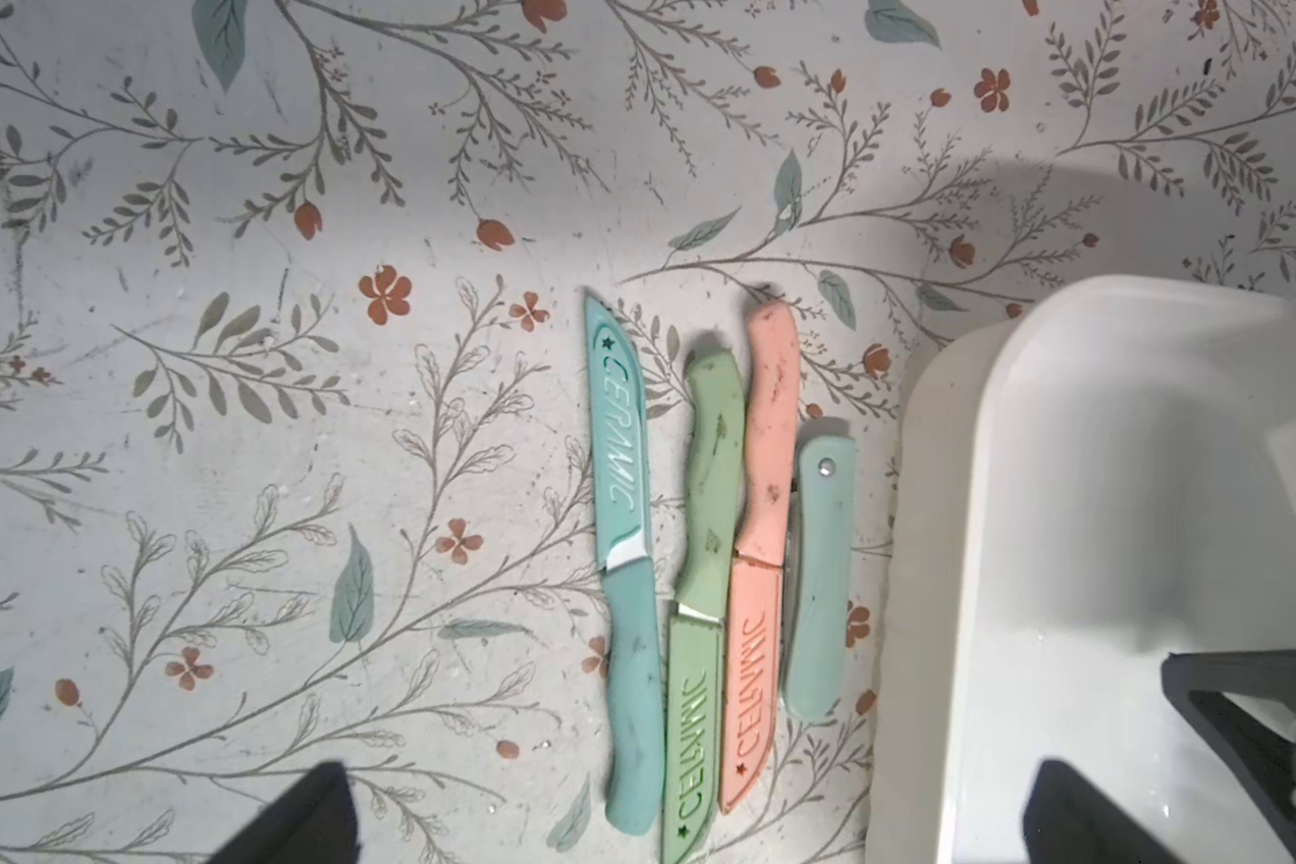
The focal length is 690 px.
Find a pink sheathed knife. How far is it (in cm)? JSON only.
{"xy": [772, 324], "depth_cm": 23.7}
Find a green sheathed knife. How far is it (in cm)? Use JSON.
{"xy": [691, 787], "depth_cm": 24.4}
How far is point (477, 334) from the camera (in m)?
0.229
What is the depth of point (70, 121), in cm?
20.2
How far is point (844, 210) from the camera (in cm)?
25.4
